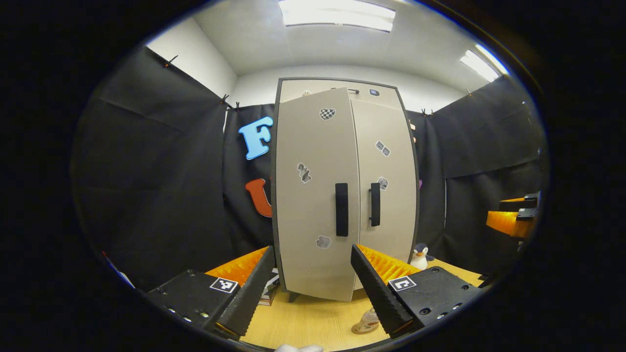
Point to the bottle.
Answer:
[367,323]

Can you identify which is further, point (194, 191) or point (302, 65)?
point (302, 65)

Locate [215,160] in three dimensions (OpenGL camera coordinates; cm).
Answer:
(-64.8, 13.4, -86.4)

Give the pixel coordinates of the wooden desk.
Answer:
(313, 323)

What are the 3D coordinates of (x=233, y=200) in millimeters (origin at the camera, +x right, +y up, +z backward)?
(-573, -169, -975)

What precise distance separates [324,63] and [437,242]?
2.51 meters

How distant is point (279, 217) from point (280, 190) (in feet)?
0.29

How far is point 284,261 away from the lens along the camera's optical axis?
1.378ft

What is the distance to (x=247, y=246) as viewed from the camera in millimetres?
1001

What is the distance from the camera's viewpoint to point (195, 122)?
2.138ft

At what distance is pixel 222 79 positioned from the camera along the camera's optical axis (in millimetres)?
1099

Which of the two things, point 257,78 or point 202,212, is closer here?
point 202,212

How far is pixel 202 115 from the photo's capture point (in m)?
0.69

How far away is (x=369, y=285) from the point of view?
88mm

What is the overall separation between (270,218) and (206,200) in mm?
458

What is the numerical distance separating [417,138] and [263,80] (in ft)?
5.59

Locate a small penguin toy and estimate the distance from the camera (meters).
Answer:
(419, 256), 0.557 meters

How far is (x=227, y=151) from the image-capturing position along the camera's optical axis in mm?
960

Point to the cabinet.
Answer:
(342, 190)

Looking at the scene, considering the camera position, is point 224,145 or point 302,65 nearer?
point 224,145

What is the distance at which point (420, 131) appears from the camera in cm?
113.6
